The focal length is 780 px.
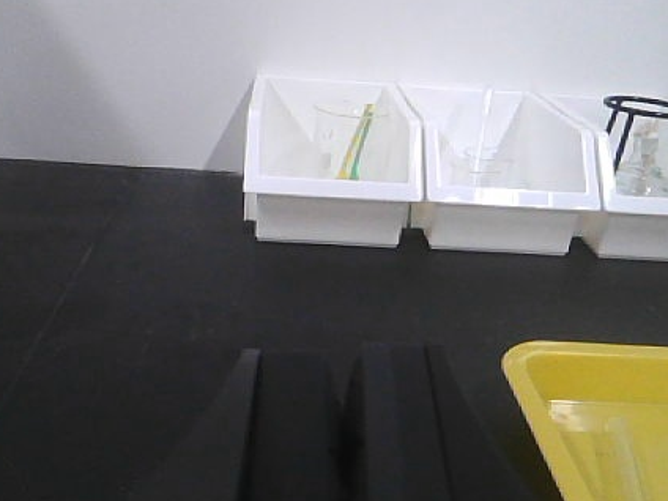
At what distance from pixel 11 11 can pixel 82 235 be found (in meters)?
0.29

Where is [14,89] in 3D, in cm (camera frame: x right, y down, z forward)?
(-34.0, -17.2, 82.9)

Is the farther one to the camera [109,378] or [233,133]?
[233,133]

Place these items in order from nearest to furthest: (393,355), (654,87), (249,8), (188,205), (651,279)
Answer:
1. (393,355)
2. (651,279)
3. (188,205)
4. (249,8)
5. (654,87)

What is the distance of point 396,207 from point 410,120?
0.08 meters

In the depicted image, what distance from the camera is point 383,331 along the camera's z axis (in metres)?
0.56

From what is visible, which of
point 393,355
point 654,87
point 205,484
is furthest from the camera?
point 654,87

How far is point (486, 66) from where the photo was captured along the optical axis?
2.801 feet

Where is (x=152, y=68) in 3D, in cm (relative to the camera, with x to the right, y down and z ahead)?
(-19.5, -19.5, 83.0)

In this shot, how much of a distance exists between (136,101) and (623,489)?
630mm

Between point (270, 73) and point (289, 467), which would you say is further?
point (270, 73)

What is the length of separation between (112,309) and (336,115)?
1.228ft

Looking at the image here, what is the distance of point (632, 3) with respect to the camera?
0.84 m

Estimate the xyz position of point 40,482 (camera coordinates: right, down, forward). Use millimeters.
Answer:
(-144, 113, 392)

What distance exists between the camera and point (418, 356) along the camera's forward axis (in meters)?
0.11

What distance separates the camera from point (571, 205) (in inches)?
26.59

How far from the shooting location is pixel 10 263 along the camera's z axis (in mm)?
614

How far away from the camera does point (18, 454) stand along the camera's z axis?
409 mm

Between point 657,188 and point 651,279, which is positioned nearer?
point 651,279

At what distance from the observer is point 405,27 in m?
0.83

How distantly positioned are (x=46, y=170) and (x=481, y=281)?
18.75 inches

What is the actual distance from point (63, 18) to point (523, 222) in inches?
20.13

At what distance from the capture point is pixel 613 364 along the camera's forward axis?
0.49m
